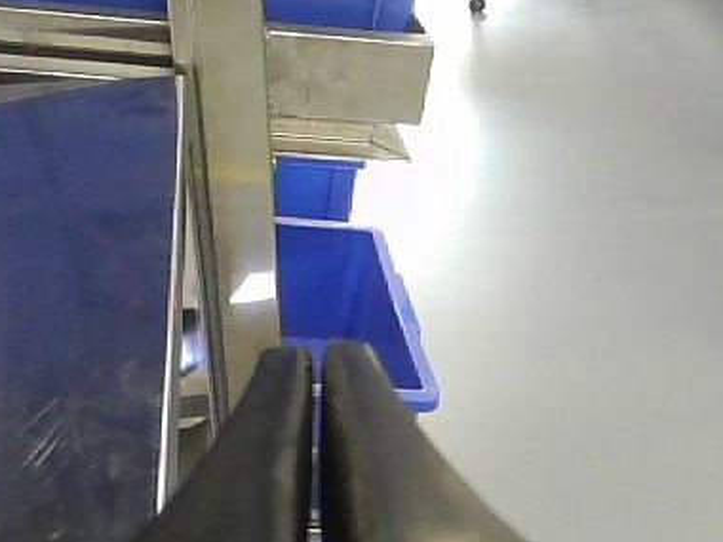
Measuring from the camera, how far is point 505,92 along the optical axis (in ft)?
8.47

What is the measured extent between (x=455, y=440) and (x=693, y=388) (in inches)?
15.87

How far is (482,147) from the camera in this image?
2286 mm

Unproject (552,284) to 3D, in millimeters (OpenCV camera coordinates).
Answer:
(356, 23, 1792)

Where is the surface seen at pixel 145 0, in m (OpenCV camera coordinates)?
(-0.163, -0.204, 0.691)

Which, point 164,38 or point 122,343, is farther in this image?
point 164,38

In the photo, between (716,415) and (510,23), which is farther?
(510,23)

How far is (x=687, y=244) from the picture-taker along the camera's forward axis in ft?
6.26

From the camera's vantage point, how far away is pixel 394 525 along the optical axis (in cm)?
7.9

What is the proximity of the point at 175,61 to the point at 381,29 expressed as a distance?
186 millimetres

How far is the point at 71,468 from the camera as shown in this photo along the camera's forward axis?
31.7 cm

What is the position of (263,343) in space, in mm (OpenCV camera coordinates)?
(-78, 57, 749)

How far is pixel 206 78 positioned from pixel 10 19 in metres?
0.15

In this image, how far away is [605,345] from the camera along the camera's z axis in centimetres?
163.8

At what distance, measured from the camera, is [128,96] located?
0.59 m

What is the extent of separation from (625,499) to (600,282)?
54.5 centimetres

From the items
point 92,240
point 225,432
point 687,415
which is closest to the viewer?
point 225,432

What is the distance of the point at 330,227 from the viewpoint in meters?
1.23

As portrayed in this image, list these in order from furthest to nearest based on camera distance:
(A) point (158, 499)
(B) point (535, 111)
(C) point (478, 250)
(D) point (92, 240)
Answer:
(B) point (535, 111), (C) point (478, 250), (D) point (92, 240), (A) point (158, 499)

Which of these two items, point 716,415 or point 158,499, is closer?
point 158,499

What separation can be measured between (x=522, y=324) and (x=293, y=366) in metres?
1.60

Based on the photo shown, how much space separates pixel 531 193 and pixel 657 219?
264mm

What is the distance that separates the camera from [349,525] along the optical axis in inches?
3.41
